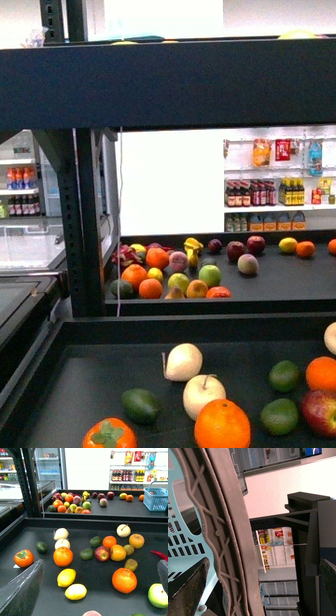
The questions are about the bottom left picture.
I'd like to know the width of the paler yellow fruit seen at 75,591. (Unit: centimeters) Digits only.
6.1
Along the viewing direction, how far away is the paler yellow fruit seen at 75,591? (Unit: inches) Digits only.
21.6
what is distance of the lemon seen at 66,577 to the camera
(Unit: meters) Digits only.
0.601
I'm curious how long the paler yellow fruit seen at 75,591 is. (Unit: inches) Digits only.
3.4
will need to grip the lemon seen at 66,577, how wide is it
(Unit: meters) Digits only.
0.080
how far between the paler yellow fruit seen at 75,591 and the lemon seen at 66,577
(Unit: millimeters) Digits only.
79
